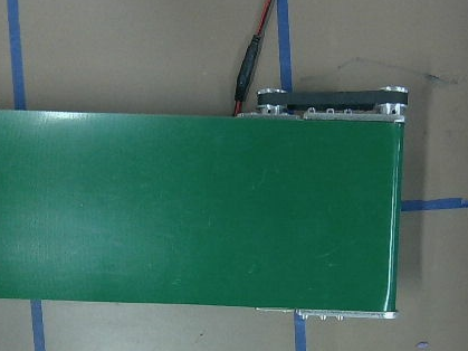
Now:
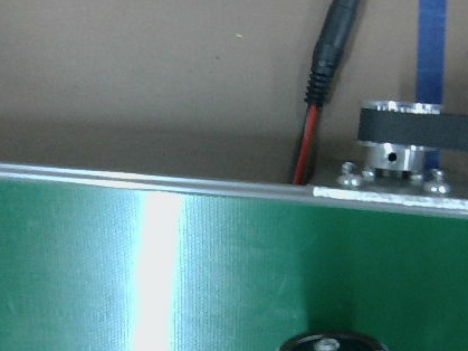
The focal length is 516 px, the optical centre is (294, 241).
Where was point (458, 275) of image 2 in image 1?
[293, 142]
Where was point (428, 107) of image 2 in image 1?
[281, 91]
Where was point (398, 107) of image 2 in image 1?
[270, 91]
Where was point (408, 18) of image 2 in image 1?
[276, 65]
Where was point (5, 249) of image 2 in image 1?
[115, 145]
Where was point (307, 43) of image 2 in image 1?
[234, 75]
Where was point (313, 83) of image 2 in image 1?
[237, 91]
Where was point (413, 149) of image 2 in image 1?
[277, 107]
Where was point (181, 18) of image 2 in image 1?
[178, 66]
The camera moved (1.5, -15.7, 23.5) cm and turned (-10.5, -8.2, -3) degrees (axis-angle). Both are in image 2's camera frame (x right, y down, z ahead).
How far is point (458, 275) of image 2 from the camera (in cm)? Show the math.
Same point in image 1: (293, 142)
Lens distortion: small
Corrected for the turn = (293, 142) rotated by (10.5, 8.2, 3) degrees = (378, 39)
Parallax in y = 39 − 275 = -236 px
Pixels from centre = 39 − 241 = -202 px
Depth = (focal length × move down − pixels from centre × move ahead) ÷ parallax = (516 × (-15.7) − (-202) × 23.5) ÷ (-236) = (-8101.2 − (-4747)) ÷ (-236) = -3354.2 ÷ (-236) = 14.2 cm
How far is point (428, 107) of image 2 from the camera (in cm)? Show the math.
Same point in image 1: (281, 91)
Lens distortion: small
Corrected for the turn = (281, 91) rotated by (10.5, 8.2, 3) degrees = (368, -19)
Parallax in y = -19 − 107 = -126 px
Pixels from centre = -19 − 241 = -260 px
Depth = (focal length × move down − pixels from centre × move ahead) ÷ parallax = (516 × (-15.7) − (-260) × 23.5) ÷ (-126) = (-8101.2 − (-6110)) ÷ (-126) = -1991.2 ÷ (-126) = 15.8 cm
